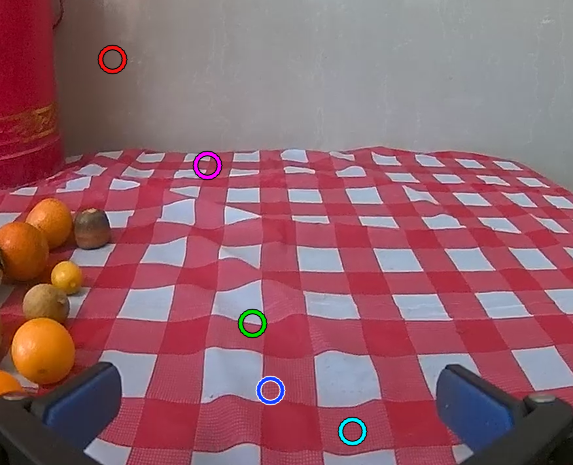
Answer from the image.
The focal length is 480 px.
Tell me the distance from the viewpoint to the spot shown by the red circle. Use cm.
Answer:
53.7cm
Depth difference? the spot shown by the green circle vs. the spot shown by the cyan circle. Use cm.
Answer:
7.0cm
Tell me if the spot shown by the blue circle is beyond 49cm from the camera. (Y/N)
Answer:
N
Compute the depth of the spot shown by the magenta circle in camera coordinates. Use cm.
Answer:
51.5cm
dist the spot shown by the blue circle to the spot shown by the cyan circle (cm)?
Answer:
4.3cm
